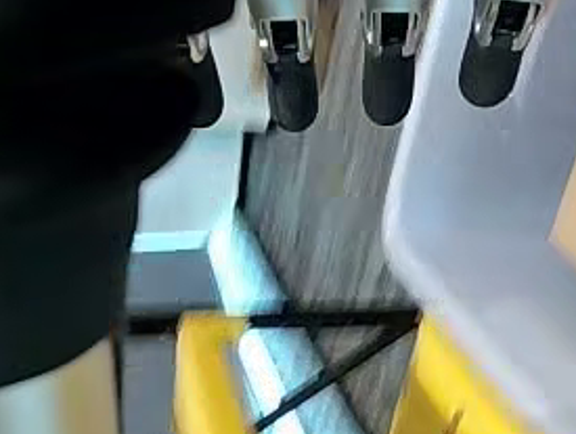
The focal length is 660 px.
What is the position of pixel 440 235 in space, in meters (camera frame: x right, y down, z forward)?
(0.107, 0.014, 0.452)

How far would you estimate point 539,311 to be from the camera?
0.384 meters

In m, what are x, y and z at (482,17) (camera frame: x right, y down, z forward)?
(0.045, -0.046, 0.150)

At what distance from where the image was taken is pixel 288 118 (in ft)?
0.536

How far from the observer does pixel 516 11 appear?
0.143 meters

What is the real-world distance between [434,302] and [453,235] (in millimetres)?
58

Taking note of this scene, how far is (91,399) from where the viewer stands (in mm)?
71

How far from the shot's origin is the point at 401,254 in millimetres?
450

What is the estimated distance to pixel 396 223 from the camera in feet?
1.507

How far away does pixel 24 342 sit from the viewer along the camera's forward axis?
0.062 meters

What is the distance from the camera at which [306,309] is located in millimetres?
777

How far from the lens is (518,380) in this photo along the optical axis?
34.9 cm

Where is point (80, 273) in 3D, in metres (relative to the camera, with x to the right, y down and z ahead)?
(-0.019, 0.005, 0.063)
